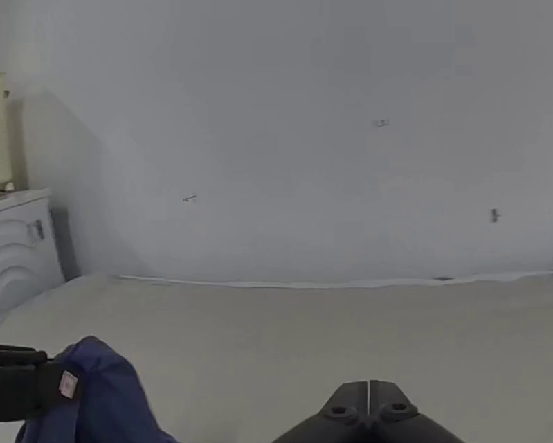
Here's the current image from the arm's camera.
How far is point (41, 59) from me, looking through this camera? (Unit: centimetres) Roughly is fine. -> 145 cm.
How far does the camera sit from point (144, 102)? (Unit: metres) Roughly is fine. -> 1.32 m.
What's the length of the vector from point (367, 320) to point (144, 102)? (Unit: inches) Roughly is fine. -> 41 in.
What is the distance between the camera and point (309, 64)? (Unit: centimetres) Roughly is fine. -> 111 cm.
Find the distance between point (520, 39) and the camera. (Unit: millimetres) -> 899 mm.
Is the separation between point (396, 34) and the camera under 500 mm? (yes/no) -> No.
